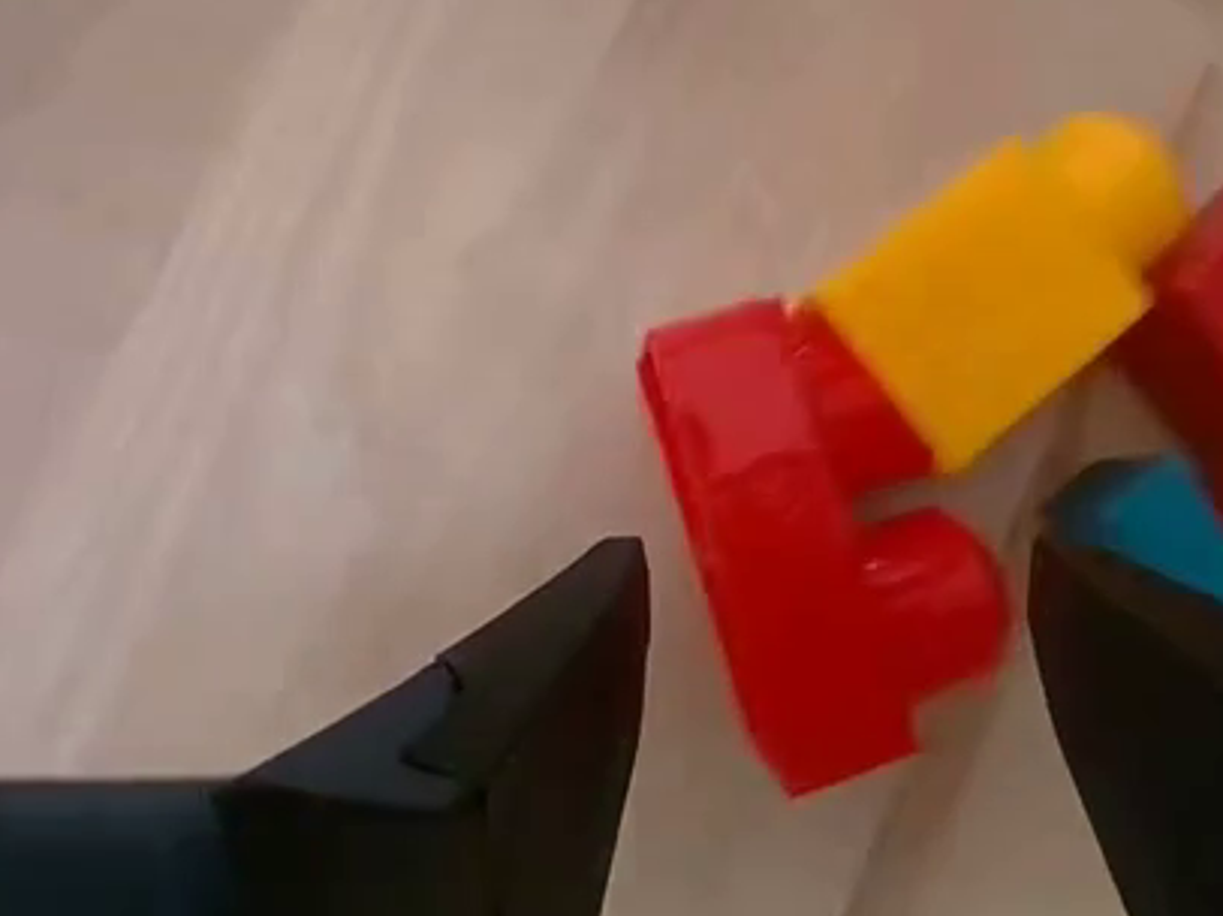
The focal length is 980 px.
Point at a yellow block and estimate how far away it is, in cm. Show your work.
Pixel: (989, 278)
Edge pixels: (949, 182), (1090, 359)
Span in the image = √((1090 - 949)² + (359 - 182)²) = 226 px
Physical span ≈ 3.1 cm
Distance = focal length · physical span / span in the image = 980 · 3.1 / 226 = 13.4 cm
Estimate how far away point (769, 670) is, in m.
0.128
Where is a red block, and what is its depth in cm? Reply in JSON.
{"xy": [808, 580], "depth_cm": 12.9}
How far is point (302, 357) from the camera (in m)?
0.152
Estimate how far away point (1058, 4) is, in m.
0.172
